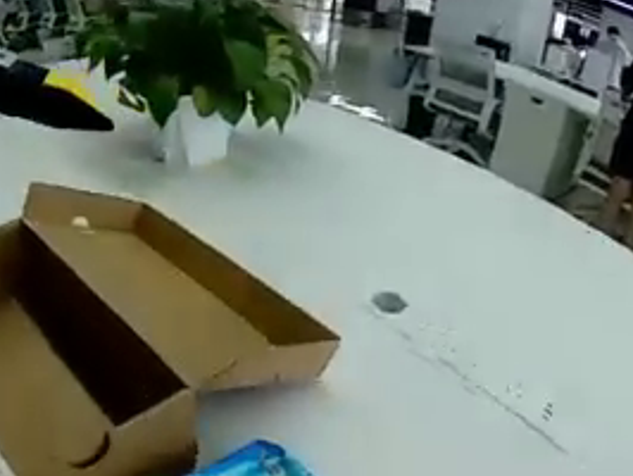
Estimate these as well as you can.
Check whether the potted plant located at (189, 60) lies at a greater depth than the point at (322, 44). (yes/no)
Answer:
No.
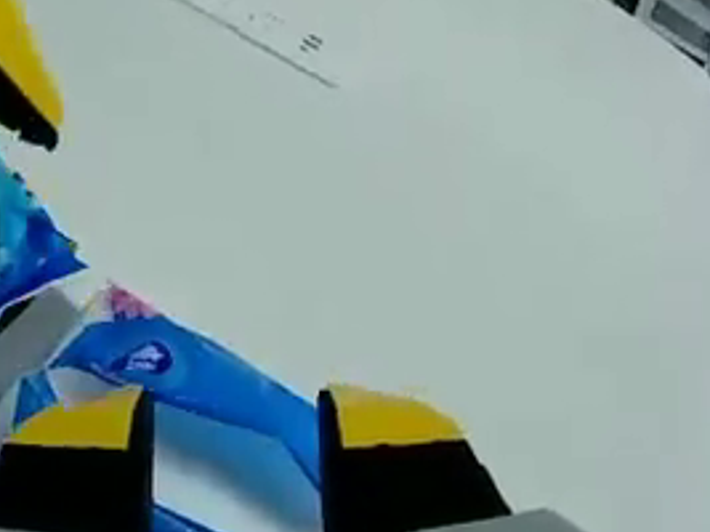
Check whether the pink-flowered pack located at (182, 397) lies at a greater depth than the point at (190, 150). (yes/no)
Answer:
No.
